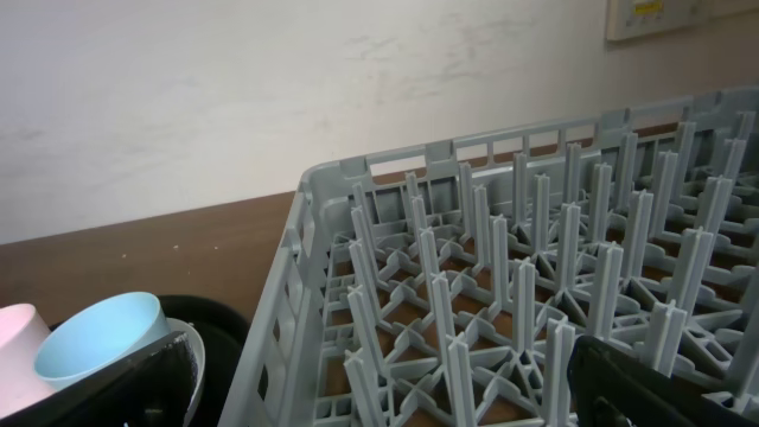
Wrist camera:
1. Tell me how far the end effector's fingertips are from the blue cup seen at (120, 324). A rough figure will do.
Close to 27 cm.
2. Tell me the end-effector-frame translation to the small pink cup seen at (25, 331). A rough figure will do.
It's 25 cm to the left, 11 cm down and 13 cm forward.
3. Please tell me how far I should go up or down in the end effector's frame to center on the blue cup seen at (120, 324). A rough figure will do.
The TCP, moving up or down in the tool frame to center on the blue cup seen at (120, 324), needs to go 12 cm down.
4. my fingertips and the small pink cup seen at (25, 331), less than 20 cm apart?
nope
